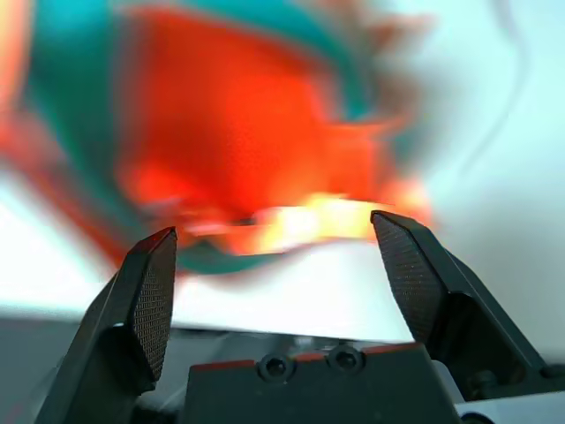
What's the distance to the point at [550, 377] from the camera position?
around 6.6 cm
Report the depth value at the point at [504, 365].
around 7.3 cm
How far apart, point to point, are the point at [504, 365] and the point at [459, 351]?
around 1.8 cm
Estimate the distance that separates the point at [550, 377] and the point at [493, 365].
around 1.2 cm
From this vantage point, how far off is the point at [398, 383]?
around 5.9 cm
